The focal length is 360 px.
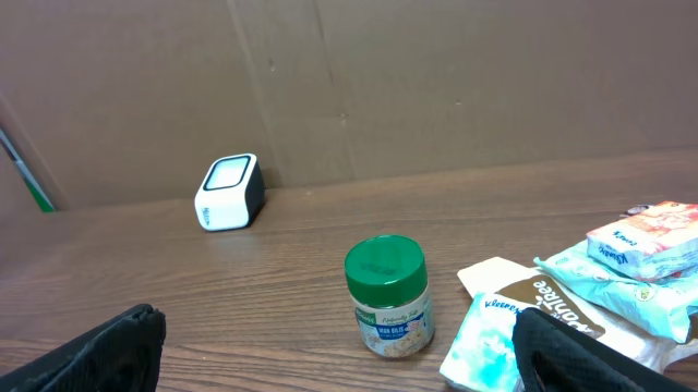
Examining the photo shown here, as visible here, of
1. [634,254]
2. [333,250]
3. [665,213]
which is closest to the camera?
[634,254]

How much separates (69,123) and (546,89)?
0.944 metres

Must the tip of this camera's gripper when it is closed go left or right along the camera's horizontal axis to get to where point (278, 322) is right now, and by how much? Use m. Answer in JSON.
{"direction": "left", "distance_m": 0.069}

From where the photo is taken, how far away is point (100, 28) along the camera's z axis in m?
0.646

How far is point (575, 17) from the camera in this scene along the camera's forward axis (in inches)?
18.81

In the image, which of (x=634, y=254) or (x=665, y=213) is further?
(x=665, y=213)

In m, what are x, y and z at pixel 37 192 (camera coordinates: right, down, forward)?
(-0.801, -0.006, 0.911)

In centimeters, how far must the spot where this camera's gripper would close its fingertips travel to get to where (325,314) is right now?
28.2

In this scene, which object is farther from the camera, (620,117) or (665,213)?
(620,117)

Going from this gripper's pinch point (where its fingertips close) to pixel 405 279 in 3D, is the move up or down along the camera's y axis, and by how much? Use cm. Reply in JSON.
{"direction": "down", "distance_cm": 2.7}

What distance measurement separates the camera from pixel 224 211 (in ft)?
1.863

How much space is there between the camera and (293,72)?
23.52 inches

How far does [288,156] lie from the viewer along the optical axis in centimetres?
67.4

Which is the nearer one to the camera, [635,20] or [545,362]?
[545,362]

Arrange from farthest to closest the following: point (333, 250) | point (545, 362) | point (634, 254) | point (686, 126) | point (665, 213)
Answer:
point (686, 126) > point (333, 250) > point (665, 213) > point (634, 254) > point (545, 362)

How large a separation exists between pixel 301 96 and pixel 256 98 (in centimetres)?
8.6

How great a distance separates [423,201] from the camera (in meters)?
0.530

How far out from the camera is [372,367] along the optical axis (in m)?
0.293

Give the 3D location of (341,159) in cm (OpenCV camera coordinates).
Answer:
(-0.7, -6.4, 65.3)

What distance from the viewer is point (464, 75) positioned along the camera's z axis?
542mm

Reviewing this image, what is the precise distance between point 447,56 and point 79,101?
745 mm

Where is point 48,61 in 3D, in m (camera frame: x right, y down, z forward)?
(-0.600, -0.269, 0.708)

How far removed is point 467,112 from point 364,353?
1.359 feet

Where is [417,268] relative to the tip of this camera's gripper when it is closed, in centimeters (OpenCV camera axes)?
(5.4, 2.1, 17.1)

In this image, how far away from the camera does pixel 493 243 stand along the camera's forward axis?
0.409 meters

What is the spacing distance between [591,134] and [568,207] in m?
0.178

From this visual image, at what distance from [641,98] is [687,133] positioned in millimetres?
88
